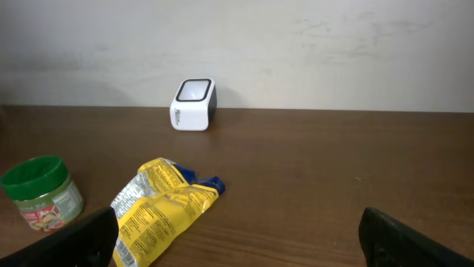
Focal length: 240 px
> How much more forward travel do the fingers need to be level with the yellow packet? I need it in mm.
Approx. 182 mm.
> whats the distance to the green lid from the gripper fingers
I need it in mm.
Approx. 331 mm.
> Should the end effector go left or right so it's aligned with the yellow packet?
Left.
